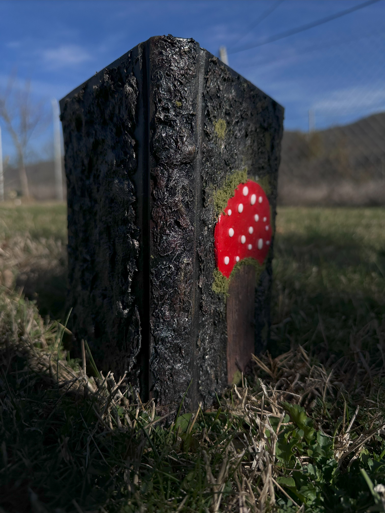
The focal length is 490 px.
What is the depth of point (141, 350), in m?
0.22
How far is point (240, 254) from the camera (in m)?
0.25
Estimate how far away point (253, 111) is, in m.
0.24
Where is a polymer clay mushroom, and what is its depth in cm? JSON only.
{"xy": [243, 228], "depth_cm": 24.6}
